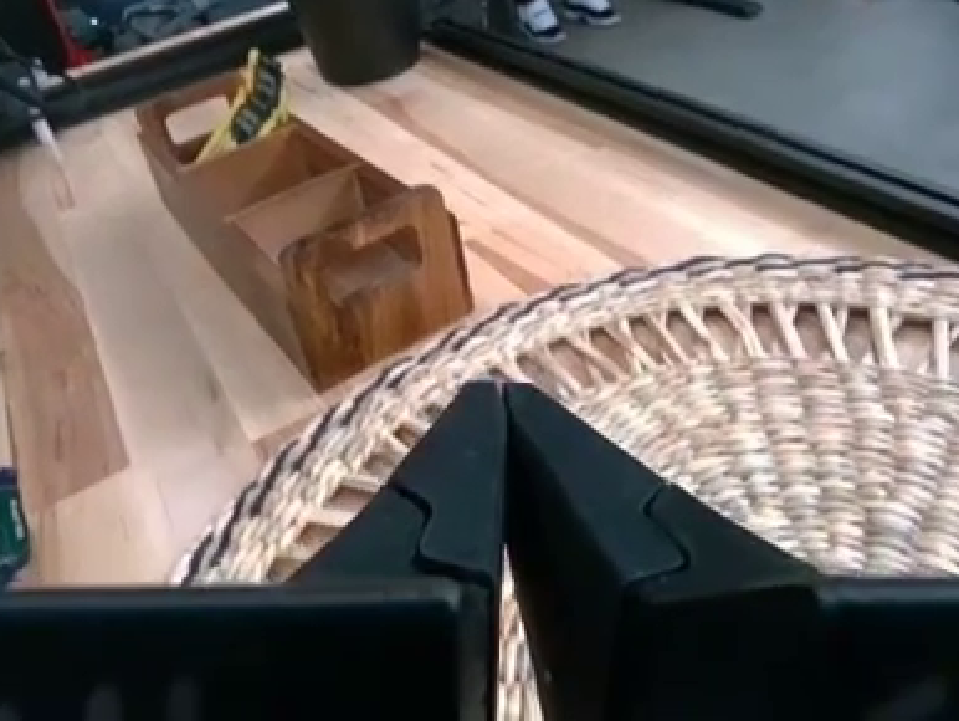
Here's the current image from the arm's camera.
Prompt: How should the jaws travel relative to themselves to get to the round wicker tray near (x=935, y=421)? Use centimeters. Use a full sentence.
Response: For the jaws to reach the round wicker tray, they need to travel 14.7 cm right, 7.7 cm down and 12.5 cm forward.

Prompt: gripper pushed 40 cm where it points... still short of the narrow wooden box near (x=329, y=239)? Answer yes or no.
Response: no

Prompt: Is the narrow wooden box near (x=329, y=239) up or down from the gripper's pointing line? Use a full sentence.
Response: For pointing at the narrow wooden box near (x=329, y=239), the required vertical shift in the gripper frame is down.

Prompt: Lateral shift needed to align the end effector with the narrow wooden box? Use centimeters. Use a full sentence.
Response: Centering the tool tip on the narrow wooden box calls for a sideways translation of 5.2 cm left.

